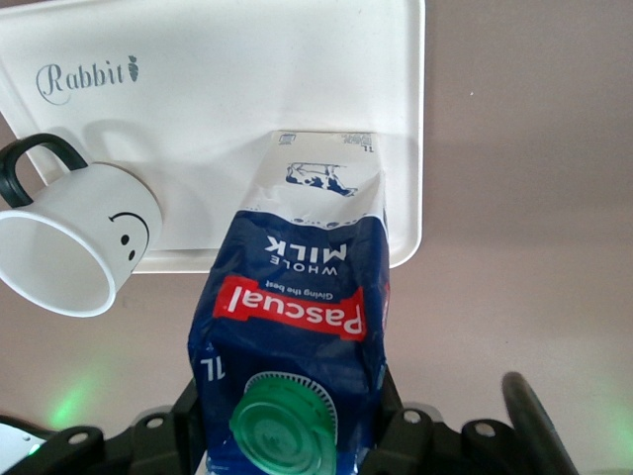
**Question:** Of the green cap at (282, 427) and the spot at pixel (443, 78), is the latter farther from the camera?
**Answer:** Yes

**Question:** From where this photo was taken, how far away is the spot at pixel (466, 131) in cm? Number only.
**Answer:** 25.8

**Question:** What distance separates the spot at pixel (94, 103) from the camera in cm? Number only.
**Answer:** 28.3

